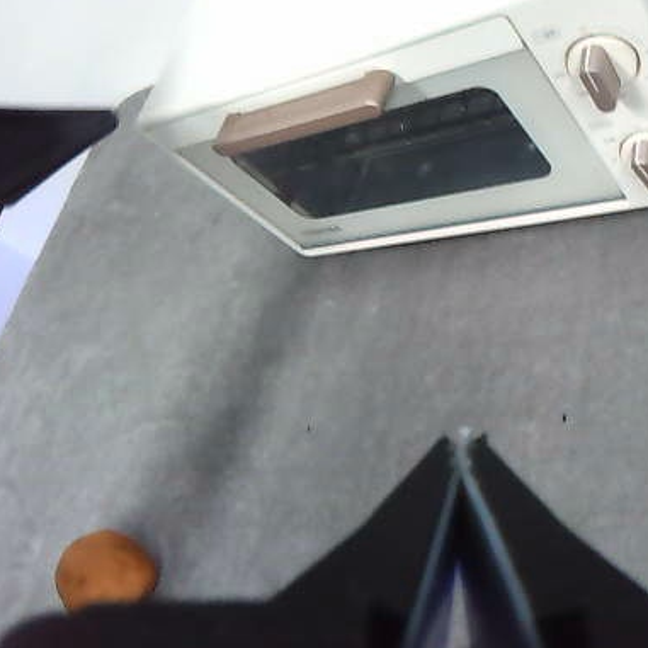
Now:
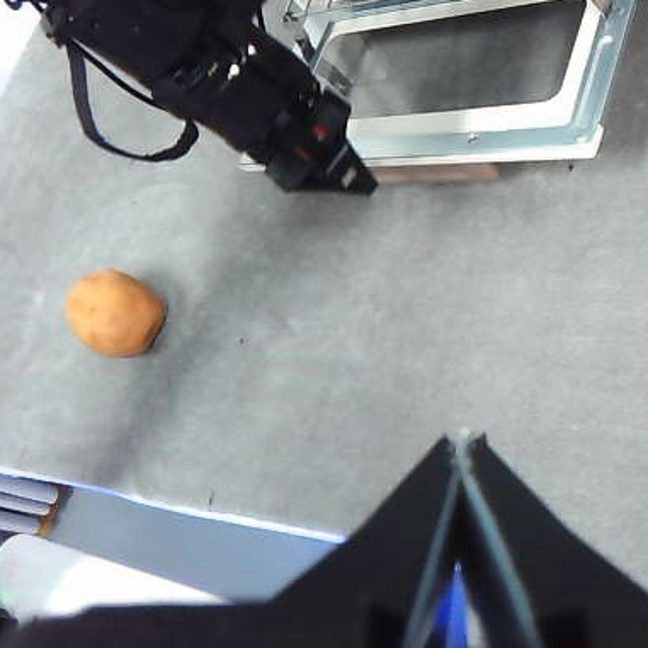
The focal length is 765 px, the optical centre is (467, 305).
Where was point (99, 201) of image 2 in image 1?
[97, 437]
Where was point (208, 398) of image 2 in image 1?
out of view
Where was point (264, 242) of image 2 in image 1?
[257, 491]
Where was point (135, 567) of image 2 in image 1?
out of view
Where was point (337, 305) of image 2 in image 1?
hidden
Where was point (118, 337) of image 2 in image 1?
hidden
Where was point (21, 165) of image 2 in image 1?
[25, 394]
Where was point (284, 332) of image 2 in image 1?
hidden
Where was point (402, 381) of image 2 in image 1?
out of view
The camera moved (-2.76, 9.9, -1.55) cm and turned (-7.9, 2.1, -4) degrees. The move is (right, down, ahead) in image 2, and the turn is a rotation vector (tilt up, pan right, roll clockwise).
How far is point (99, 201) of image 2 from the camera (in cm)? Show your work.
In image 1: (97, 437)
Lens distortion: small
Corrected for the turn = (97, 437) rotated by (7.9, -2.1, 4) degrees = (62, 305)
Parallax in y = 305 - 201 = 104 px
Pixels from centre = 305 - 305 = 0 px
Depth = (focal length * move down - pixels from centre * move ahead) / parallax = (765 * 9.9 - 0 * (-1.55)) / 104 = (7573.5 - 0) / 104 = 7573.5 / 104 = 72.8 cm
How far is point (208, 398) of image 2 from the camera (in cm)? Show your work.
In image 1: out of view, so can't triangulate
Depth by eye: about 57.0 cm
